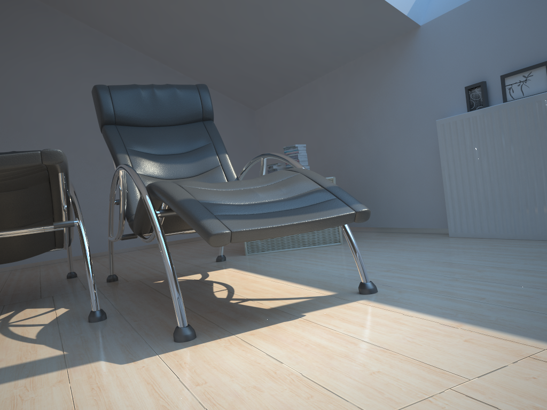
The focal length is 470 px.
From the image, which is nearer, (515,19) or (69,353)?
(69,353)

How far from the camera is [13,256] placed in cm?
243

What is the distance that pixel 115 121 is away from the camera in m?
2.89

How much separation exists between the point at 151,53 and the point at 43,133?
146 centimetres

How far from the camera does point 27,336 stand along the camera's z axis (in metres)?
1.89

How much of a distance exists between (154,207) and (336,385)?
1022 mm

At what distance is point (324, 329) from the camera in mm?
1490

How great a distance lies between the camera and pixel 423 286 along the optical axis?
6.22 ft

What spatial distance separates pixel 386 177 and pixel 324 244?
2.74ft

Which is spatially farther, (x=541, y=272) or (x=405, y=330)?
(x=541, y=272)

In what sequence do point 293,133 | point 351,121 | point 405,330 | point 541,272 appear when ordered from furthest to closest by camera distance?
point 293,133 → point 351,121 → point 541,272 → point 405,330

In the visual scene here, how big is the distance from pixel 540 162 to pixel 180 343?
7.08 feet

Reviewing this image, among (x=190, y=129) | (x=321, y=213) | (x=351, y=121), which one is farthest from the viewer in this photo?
(x=351, y=121)

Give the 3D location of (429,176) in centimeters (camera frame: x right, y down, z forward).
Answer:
(115, -21, 348)

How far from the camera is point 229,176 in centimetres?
284

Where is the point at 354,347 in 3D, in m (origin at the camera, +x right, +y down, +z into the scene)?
(0.22, 0.39, 1.29)

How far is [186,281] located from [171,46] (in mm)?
3121

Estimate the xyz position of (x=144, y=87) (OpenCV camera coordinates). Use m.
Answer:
(-0.82, -0.75, 3.03)

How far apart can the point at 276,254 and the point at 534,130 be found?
1803mm

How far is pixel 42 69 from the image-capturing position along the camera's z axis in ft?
16.1

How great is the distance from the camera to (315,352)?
1288 mm

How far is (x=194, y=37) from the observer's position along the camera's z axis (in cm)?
461

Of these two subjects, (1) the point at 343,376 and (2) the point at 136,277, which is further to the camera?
(2) the point at 136,277
